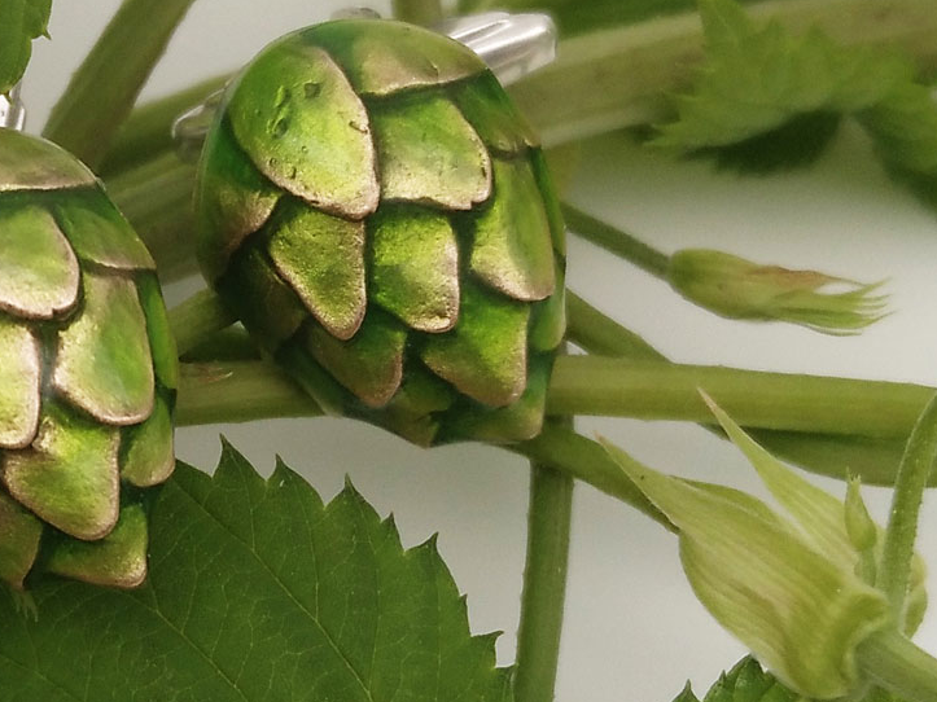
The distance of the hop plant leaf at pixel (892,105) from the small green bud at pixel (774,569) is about four centimetres.
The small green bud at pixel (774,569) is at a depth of eight centimetres.
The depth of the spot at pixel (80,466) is seven centimetres.
